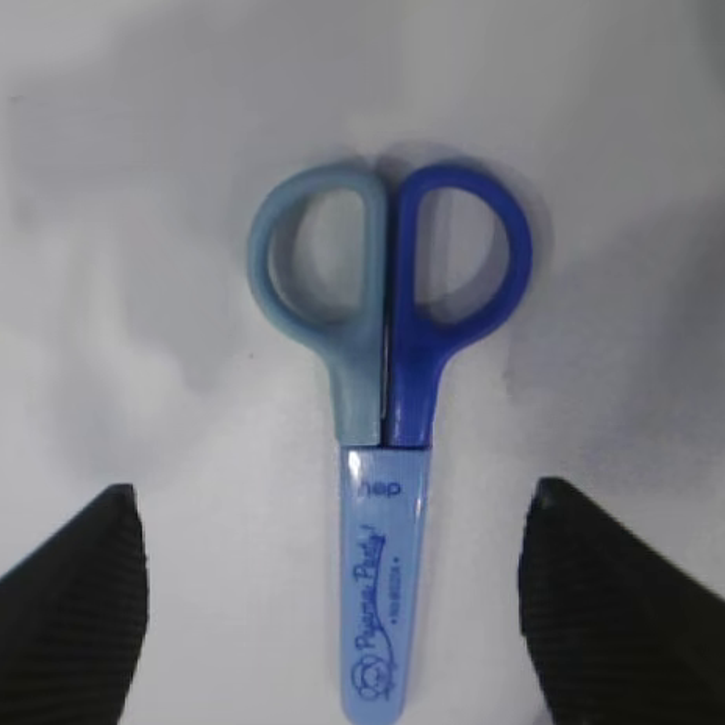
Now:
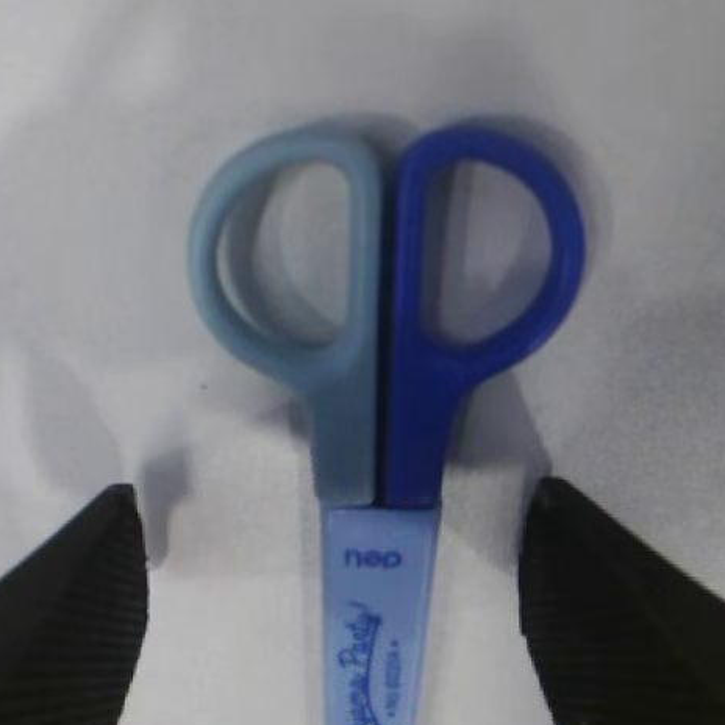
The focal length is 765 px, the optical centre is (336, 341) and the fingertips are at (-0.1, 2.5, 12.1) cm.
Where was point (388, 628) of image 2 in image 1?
[391, 547]
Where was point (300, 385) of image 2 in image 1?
[326, 352]
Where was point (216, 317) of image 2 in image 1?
[266, 302]
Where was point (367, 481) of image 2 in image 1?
[376, 427]
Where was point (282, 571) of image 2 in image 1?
[308, 503]
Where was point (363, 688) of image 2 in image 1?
[371, 599]
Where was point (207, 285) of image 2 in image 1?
[260, 278]
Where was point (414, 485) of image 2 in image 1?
[411, 430]
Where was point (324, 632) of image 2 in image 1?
[341, 549]
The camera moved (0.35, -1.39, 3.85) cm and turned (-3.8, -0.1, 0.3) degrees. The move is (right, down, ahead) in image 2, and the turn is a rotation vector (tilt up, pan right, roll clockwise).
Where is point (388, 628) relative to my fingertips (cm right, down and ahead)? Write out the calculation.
In image 1: (391, 547)
Lens distortion: small
Without the rotation = (391, 547) rotated by (3.8, 0.1, -0.3) degrees = (392, 493)
Disparity in y = 493 - 628 = -135 px
Pixels from centre = 493 - 341 = 152 px
Depth = (focal length * move down - pixels from centre * move ahead) / disparity = (765 * (-1.39) - 152 * 3.85) / (-135) = (-1063.35 - 585.2) / (-135) = -1648.55 / (-135) = 12.2 cm
Right of the camera = (x - centre x) * depth / focal length = (388 - 336) * 12.2 / 765 = 0.8 cm
Down from the camera = (y - centre y) * depth / focal length = (628 - 341) * 12.2 / 765 = 4.6 cm
From the fingertips = (right, down, depth) - fingertips = (0.8, 4.6, 12.2) - (-0.1, 2.5, 12.1) = (0.9, 2.1, 0.1) cm
Between the fingers? maybe
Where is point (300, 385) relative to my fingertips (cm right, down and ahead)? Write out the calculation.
In image 1: (326, 352)
Lens distortion: small
Without the rotation = (326, 352) rotated by (3.8, 0.1, -0.3) degrees = (327, 301)
Disparity in y = 301 - 385 = -84 px
Pixels from centre = 301 - 341 = -40 px
Depth = (focal length * move down - pixels from centre * move ahead) / disparity = (765 * (-1.39) - (-40) * 3.85) / (-84) = (-1063.35 - (-154)) / (-84) = -909.35 / (-84) = 10.8 cm
Right of the camera = (x - centre x) * depth / focal length = (300 - 336) * 10.8 / 765 = -0.5 cm
Down from the camera = (y - centre y) * depth / focal length = (385 - 341) * 10.8 / 765 = 0.6 cm
From the fingertips = (right, down, depth) - fingertips = (-0.5, 0.6, 10.8) - (-0.1, 2.5, 12.1) = (-0.4, -1.9, -1.3) cm
Between the fingers? no
